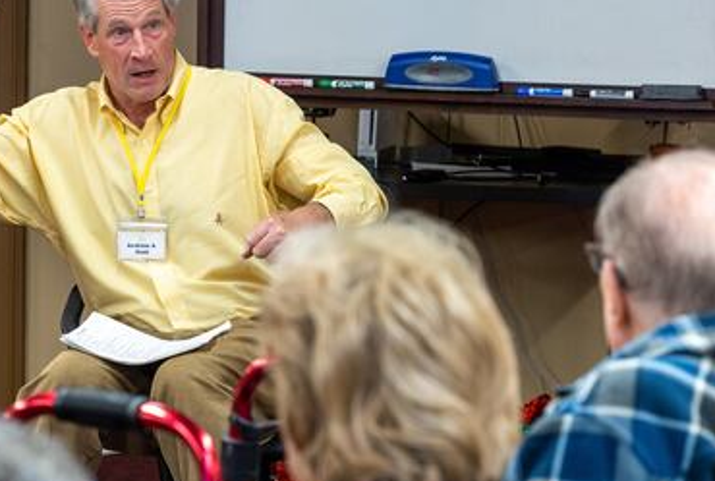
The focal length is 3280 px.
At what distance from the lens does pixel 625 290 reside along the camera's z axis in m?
3.19

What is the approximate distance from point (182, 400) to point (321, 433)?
3286 millimetres

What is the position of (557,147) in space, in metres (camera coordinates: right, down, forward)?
(0.50, -0.23, 8.28)

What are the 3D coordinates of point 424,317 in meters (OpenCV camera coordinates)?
(0.05, 0.06, 2.52)

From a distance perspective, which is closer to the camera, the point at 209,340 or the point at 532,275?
the point at 209,340

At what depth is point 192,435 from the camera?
3570 mm

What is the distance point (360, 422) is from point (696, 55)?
5060mm

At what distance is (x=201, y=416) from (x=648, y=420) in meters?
2.89

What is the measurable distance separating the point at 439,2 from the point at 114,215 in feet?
4.88

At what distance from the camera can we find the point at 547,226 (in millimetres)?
9155

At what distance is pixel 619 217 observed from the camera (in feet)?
10.5

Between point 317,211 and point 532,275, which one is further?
point 532,275

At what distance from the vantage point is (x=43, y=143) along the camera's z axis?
6.44m

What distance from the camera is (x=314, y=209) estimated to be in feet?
19.7

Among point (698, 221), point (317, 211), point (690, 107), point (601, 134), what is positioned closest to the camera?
point (698, 221)

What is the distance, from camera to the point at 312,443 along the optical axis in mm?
2603

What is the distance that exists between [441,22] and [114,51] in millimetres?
1428

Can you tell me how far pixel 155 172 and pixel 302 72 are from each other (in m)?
1.29

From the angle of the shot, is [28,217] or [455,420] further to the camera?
[28,217]

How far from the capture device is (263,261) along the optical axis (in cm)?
628

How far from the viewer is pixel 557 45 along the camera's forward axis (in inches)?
298

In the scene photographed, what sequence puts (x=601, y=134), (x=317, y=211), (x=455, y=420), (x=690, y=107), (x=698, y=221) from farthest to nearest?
(x=601, y=134)
(x=690, y=107)
(x=317, y=211)
(x=698, y=221)
(x=455, y=420)

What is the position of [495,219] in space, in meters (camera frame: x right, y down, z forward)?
(0.39, -0.06, 9.16)
